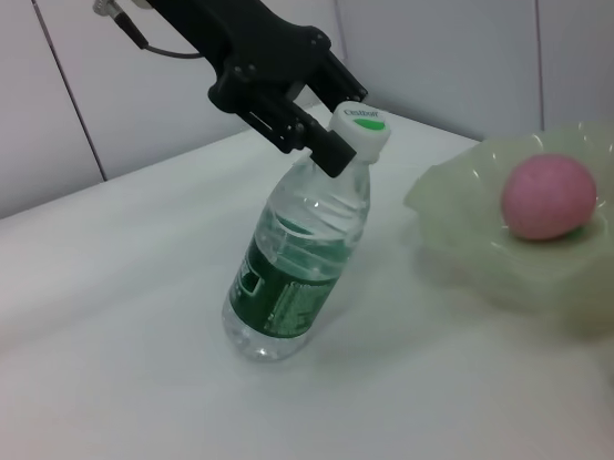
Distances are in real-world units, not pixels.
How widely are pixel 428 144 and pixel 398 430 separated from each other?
41.9 cm

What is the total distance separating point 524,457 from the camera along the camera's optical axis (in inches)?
13.31

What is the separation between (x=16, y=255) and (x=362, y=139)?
18.59 inches

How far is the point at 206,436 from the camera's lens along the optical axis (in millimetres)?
403

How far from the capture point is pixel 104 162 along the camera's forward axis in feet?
2.793

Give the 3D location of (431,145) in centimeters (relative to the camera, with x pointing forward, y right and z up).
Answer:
(72.4, 13.5, 9.1)

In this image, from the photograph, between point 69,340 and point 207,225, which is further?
point 207,225

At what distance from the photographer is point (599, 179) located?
1.707 feet

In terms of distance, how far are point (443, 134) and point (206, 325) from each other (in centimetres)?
37.3

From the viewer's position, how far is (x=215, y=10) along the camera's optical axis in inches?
14.22

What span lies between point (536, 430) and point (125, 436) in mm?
243

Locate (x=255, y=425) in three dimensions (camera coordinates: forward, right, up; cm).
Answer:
(40.2, -3.1, -11.7)

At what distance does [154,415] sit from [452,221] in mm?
256

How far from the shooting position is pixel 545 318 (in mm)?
430

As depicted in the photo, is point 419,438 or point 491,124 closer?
point 419,438

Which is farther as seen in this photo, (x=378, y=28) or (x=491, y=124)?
(x=378, y=28)

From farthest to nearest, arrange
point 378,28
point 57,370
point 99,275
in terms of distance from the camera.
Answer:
1. point 378,28
2. point 99,275
3. point 57,370

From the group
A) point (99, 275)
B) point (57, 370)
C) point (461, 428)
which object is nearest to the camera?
point (461, 428)

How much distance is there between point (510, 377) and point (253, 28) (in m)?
0.246

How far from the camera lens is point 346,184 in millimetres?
386

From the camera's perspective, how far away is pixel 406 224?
583mm

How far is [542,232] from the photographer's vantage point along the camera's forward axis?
19.00 inches

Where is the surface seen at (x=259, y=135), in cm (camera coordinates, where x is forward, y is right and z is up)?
(87.9, -6.1, 12.3)
